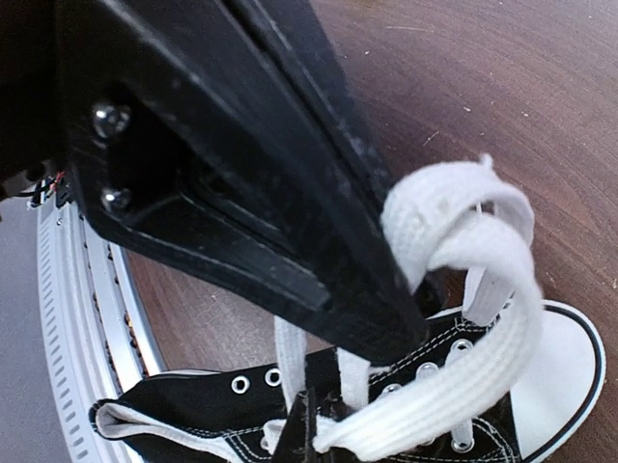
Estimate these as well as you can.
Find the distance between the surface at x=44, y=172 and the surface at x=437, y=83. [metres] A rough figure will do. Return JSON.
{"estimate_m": 0.27}

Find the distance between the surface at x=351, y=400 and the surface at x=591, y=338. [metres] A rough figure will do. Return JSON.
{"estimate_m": 0.11}

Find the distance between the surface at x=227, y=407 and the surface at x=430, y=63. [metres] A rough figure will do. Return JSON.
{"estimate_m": 0.30}

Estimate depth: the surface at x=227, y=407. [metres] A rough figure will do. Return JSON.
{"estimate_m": 0.13}

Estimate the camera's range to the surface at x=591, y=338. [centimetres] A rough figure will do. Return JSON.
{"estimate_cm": 10}

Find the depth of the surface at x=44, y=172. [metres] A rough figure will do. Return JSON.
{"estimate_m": 0.06}

